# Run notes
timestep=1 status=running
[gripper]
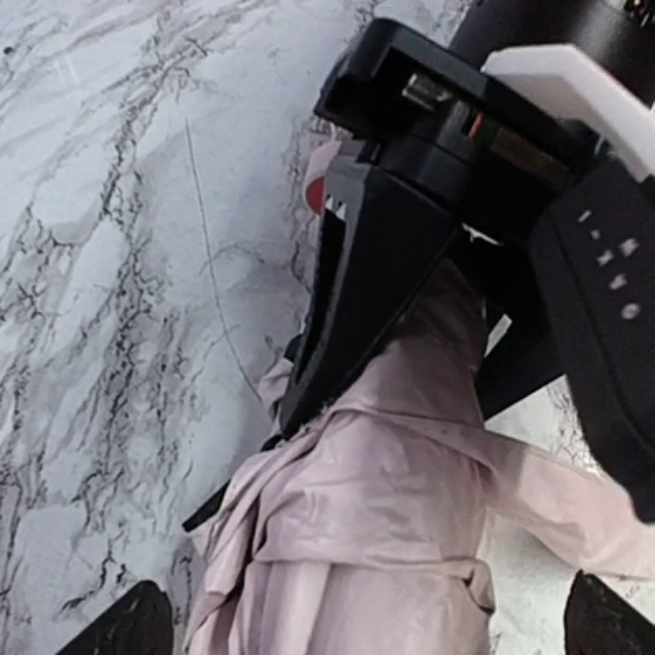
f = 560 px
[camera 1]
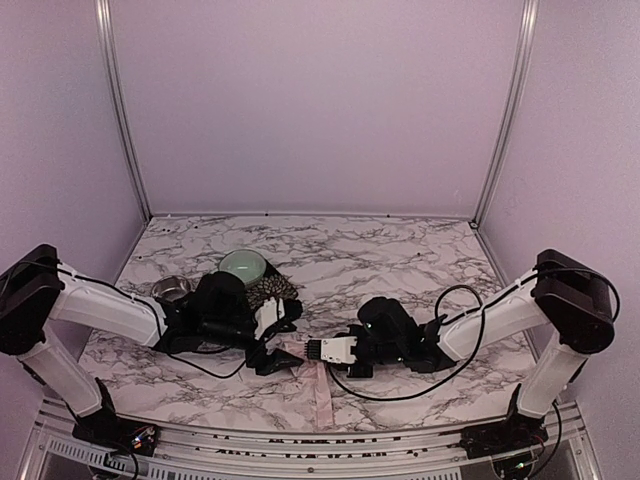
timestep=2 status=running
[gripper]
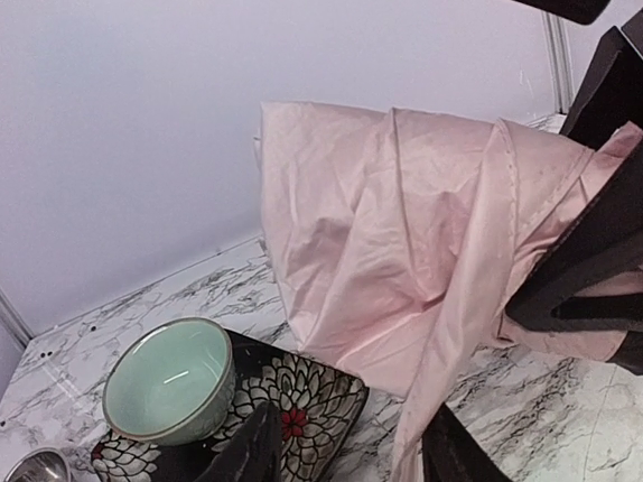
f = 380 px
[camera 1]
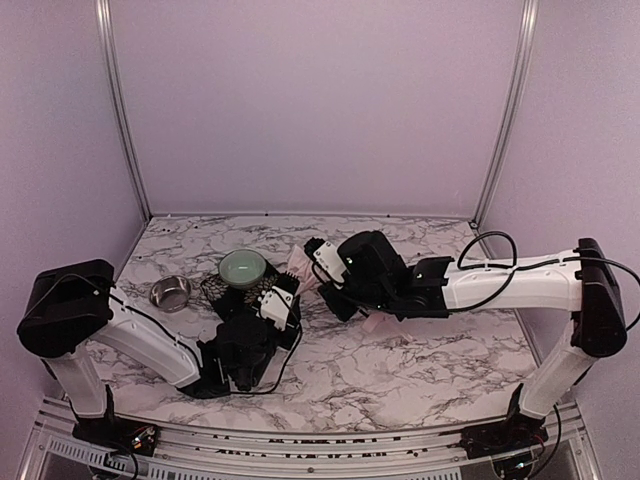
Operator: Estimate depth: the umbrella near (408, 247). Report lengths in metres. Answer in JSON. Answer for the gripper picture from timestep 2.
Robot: {"result_m": 0.090}
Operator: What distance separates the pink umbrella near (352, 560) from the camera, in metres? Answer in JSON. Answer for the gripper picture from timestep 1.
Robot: {"result_m": 0.093}
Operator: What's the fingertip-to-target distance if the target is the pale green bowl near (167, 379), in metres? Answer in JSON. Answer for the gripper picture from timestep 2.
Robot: {"result_m": 0.257}
